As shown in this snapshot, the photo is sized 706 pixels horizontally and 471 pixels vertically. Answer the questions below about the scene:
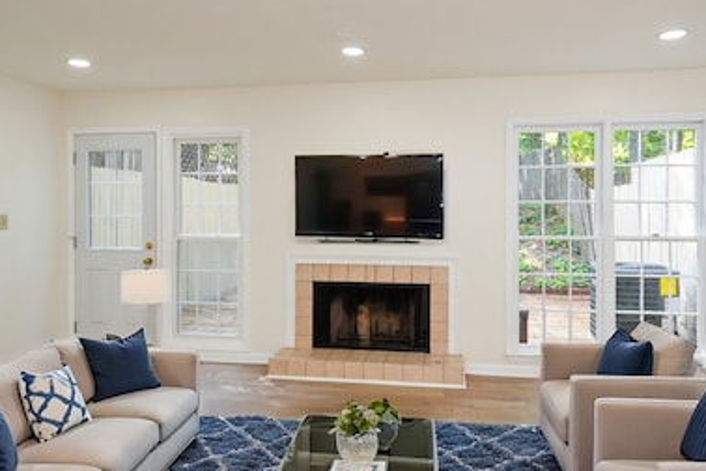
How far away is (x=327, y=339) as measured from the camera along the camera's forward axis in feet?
18.2

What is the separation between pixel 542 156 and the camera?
521 centimetres

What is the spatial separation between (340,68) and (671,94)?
2.73m

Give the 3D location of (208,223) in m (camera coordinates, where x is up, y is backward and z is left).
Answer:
(0.12, -5.83, 1.38)

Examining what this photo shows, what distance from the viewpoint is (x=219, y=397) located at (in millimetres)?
4674

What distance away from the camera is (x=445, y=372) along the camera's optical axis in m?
4.97

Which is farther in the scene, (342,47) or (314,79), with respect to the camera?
(314,79)

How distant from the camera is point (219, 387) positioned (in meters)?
4.91

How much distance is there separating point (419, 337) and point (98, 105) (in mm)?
3785

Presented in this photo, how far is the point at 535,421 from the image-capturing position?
411cm

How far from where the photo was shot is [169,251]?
5814 millimetres

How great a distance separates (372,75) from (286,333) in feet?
7.98

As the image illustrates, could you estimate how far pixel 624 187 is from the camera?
508 cm

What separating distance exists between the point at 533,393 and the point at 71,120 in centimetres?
493

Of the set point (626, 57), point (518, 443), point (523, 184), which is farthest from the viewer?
point (523, 184)

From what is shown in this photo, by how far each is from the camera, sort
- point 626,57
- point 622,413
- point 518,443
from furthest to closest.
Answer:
point 626,57, point 518,443, point 622,413

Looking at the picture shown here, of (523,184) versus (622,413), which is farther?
(523,184)

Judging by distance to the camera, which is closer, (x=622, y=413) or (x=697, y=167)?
(x=622, y=413)

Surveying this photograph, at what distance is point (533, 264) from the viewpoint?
17.3 ft

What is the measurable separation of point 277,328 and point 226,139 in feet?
6.04

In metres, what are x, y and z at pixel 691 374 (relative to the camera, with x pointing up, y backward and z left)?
(-0.74, -3.19, -1.81)

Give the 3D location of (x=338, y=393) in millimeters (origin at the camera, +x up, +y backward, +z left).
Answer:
(-1235, -4762, 106)

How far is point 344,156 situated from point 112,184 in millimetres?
2327
